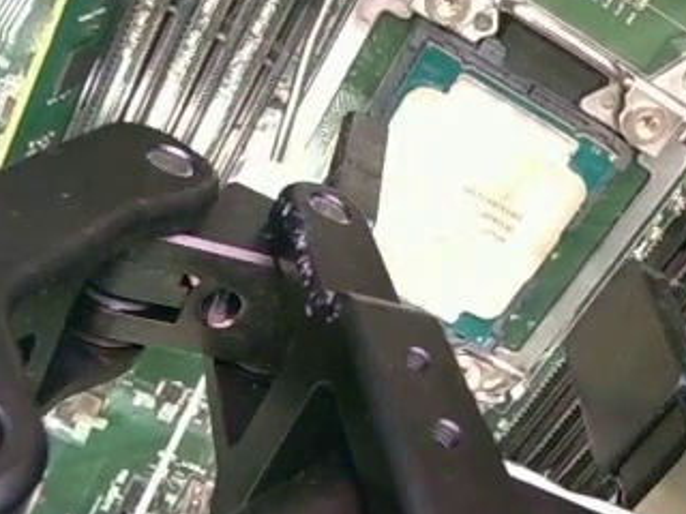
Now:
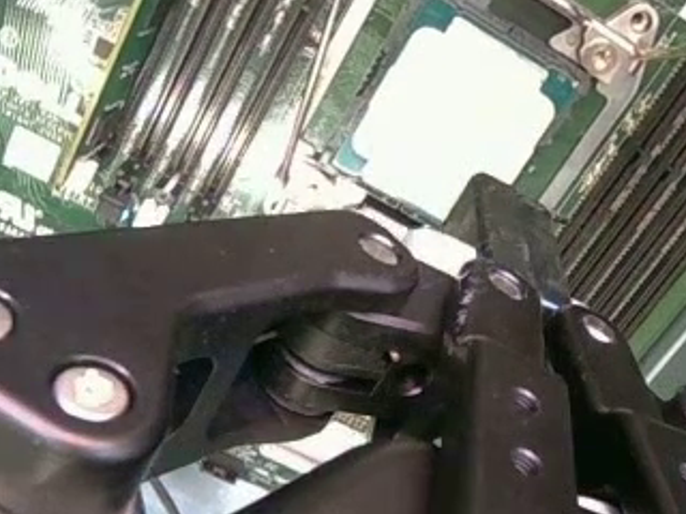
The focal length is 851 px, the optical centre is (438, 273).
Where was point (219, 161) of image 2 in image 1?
hidden
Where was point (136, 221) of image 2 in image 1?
hidden
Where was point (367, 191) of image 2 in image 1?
hidden
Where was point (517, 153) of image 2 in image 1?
[540, 239]
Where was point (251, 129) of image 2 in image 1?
hidden
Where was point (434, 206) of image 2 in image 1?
[433, 305]
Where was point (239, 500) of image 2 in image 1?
out of view
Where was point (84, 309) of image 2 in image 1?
on the gripper
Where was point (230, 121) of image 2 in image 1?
hidden
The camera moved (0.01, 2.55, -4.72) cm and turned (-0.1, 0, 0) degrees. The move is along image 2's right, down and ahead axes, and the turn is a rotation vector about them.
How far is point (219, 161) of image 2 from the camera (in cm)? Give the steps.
Same point in image 1: hidden, so can't triangulate
Depth ≈ 23.6 cm
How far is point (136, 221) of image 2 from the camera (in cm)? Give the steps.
Same point in image 1: hidden, so can't triangulate
Depth ≈ 22.5 cm
